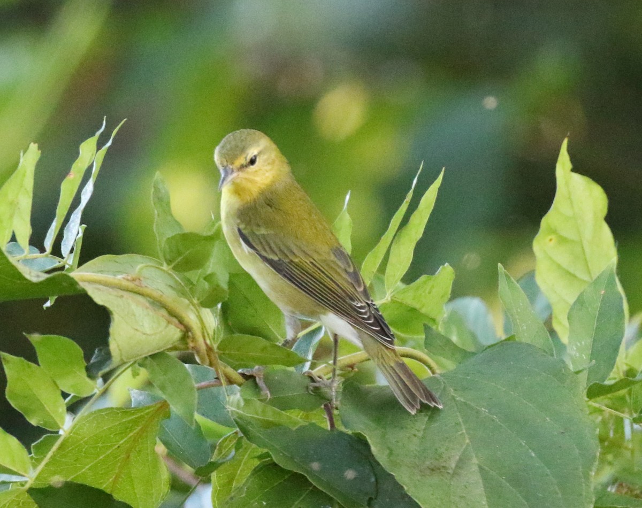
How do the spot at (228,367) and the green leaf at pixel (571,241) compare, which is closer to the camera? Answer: The spot at (228,367)
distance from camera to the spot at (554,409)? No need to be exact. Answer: 341 millimeters
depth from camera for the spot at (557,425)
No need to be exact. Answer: 337 millimeters
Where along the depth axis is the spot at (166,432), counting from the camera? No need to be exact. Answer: 372 millimeters
